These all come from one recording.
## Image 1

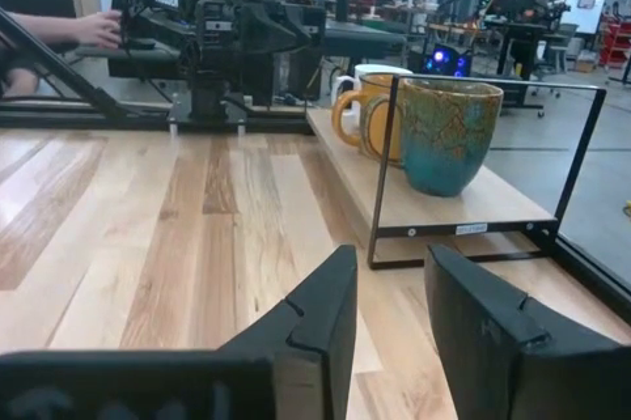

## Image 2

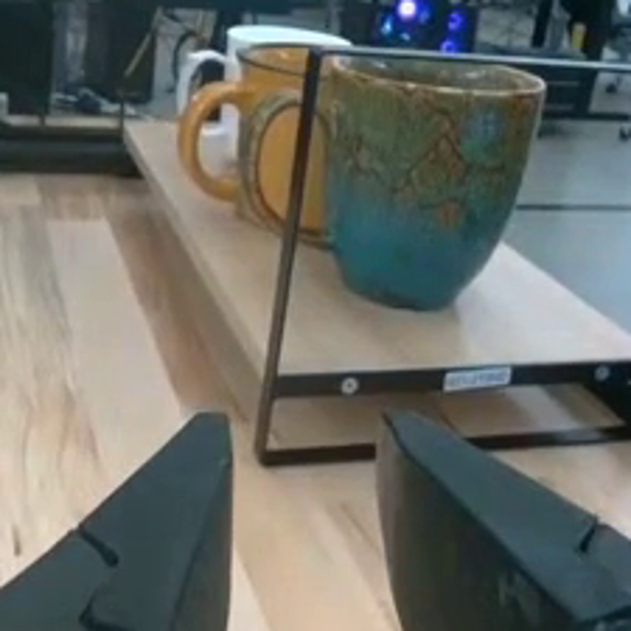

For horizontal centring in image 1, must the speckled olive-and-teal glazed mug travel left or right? Left.
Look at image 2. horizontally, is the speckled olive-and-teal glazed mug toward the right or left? Right.
